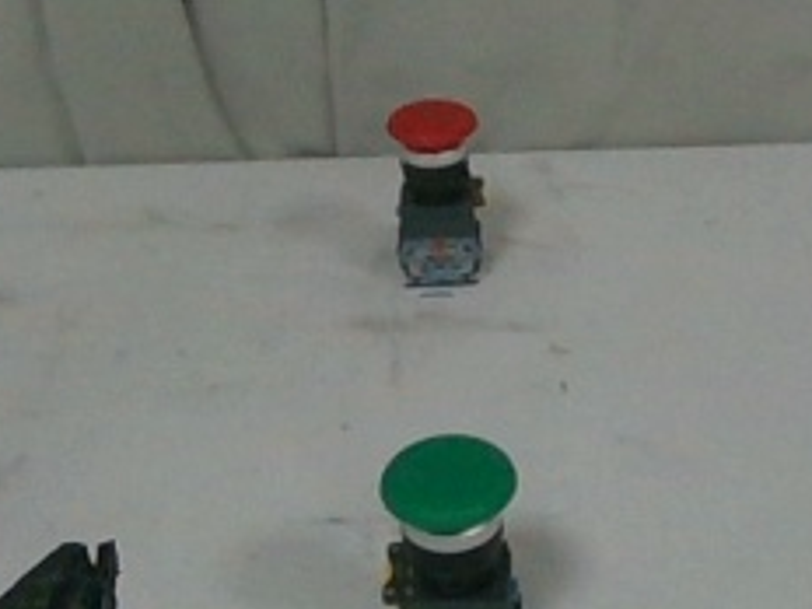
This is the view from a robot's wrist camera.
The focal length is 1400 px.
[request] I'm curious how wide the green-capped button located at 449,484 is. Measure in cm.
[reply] Roughly 3.7 cm.
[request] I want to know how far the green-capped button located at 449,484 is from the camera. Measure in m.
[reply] Roughly 0.385 m.
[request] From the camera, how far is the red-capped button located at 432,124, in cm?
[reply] Roughly 57.9 cm.
